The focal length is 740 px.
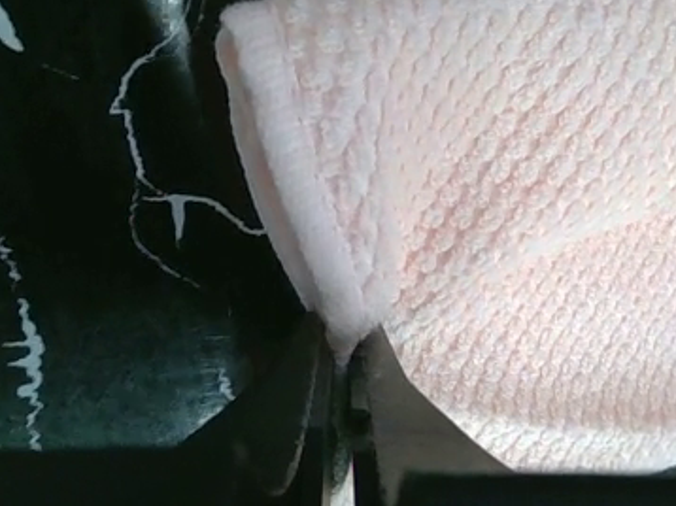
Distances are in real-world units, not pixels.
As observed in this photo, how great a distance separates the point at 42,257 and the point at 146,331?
0.079ft

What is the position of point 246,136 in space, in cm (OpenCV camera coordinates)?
(-1.4, -1.8, 11.6)

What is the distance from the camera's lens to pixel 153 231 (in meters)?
0.129

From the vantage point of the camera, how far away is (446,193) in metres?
0.132

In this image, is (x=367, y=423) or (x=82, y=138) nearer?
(x=367, y=423)

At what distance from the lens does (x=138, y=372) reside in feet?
0.463

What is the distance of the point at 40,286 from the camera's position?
12.6 centimetres

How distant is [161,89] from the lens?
119 millimetres

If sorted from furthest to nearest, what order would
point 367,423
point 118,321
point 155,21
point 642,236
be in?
point 642,236, point 118,321, point 155,21, point 367,423

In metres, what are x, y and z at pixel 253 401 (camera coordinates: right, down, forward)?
(-0.011, 0.019, 0.097)

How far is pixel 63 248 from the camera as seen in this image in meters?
0.124

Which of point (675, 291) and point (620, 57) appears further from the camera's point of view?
point (675, 291)

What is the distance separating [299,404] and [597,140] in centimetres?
8.1

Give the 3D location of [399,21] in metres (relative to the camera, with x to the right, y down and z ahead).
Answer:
(0.010, -0.037, 0.116)

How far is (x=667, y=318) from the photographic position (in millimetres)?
175

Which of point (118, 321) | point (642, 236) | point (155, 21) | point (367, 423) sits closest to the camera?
point (367, 423)

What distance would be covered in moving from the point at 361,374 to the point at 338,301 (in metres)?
0.018

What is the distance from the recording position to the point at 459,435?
0.087 m

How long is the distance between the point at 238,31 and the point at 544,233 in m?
0.072

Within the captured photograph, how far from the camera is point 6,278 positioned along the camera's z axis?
0.123m

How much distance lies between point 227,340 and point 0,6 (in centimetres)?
7.2

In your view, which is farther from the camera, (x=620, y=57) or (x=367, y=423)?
(x=620, y=57)

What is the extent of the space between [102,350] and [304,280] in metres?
0.041
